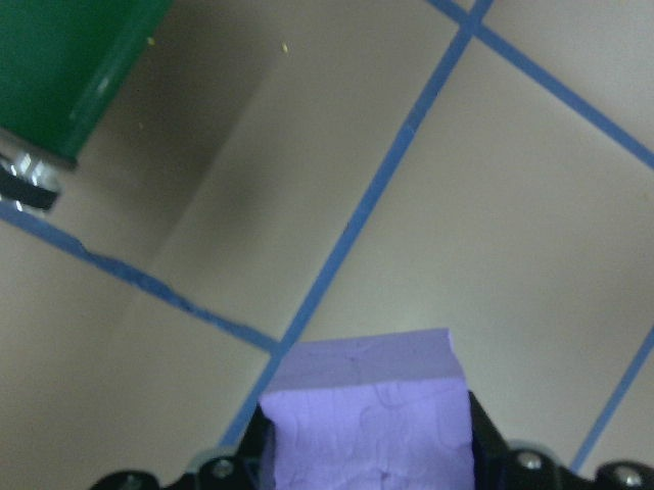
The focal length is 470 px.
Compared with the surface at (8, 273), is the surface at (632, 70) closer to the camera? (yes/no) No.
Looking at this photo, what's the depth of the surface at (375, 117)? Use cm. 29.8 centimeters.
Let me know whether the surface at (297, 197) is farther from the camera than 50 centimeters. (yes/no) No.
